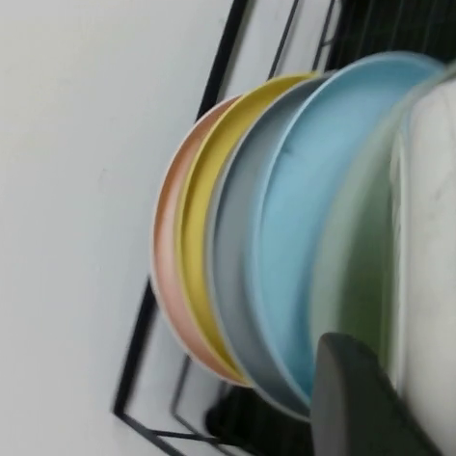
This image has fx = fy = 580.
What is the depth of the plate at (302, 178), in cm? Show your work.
Physical size ≈ 15.4 cm
Edges: (264, 342), (373, 56)
Size in pixels = √((373 − 264)² + (342 − 56)²) = 306 px
Distance = focal length × physical size ÷ size in pixels = 580 × 15.4 ÷ 306 = 29.2 cm
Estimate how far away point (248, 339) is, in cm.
28.9
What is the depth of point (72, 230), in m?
0.430
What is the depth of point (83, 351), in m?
0.441
